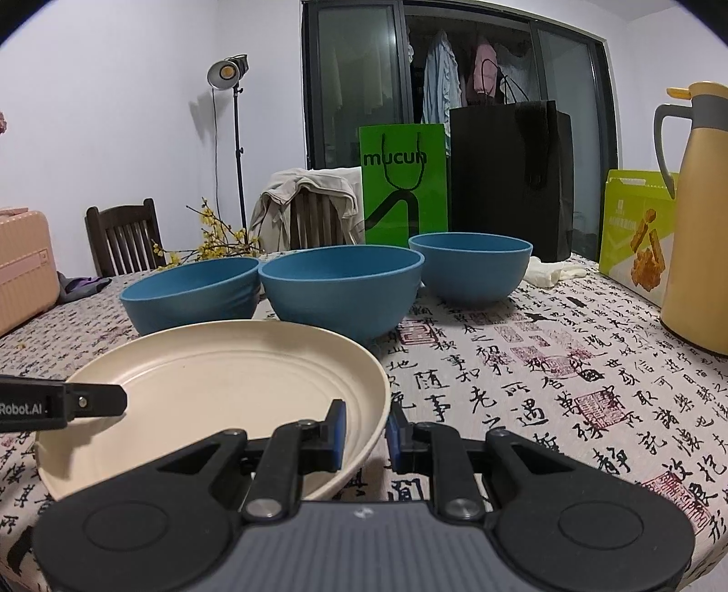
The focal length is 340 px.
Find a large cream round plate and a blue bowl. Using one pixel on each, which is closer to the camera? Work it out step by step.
Large cream round plate: at (195, 381), depth ≈ 19.5 cm
Blue bowl: at (352, 290), depth ≈ 24.4 cm
Compare the depths: 19.5 < 24.4
Closer: large cream round plate
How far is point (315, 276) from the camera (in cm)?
36.6
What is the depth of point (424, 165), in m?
0.610
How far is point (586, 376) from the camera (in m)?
0.227
